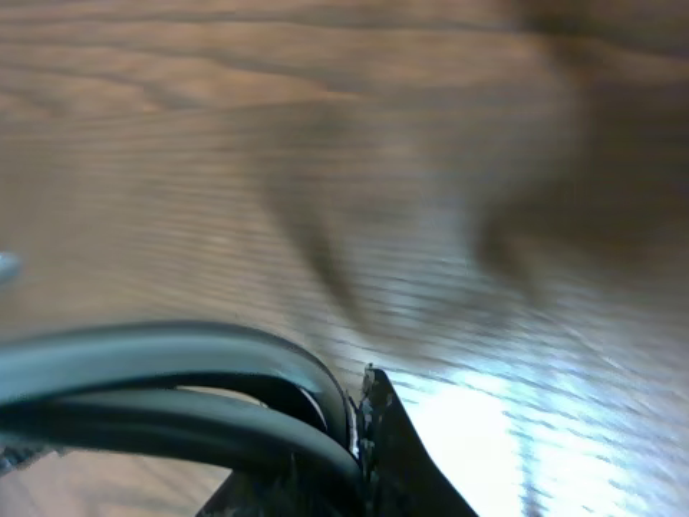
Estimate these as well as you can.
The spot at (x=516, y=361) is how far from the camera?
13.5 cm.

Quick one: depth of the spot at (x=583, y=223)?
12.4 cm.

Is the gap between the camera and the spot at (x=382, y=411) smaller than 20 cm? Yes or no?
Yes.

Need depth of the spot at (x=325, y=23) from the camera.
15.5 cm.

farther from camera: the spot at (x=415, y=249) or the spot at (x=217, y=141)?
The spot at (x=217, y=141).

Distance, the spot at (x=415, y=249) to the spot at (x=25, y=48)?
24.9 cm.

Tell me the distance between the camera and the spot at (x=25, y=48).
24.6 cm.

